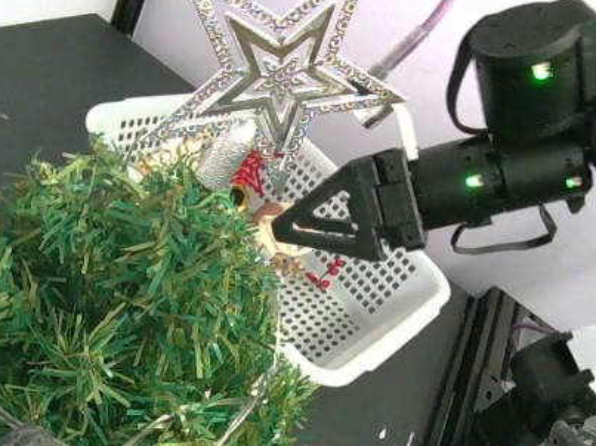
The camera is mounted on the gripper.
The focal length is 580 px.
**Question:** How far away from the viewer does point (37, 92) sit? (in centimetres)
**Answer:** Depth: 70.0 cm.

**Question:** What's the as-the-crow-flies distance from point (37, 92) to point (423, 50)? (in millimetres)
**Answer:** Approximately 500 mm.

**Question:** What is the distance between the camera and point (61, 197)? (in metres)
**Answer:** I'd estimate 0.208 m.

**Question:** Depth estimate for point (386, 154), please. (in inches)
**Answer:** I'd say 14.1 in.

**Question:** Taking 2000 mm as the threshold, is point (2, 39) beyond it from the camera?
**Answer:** Nope.

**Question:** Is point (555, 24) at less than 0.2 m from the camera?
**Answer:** Nope.

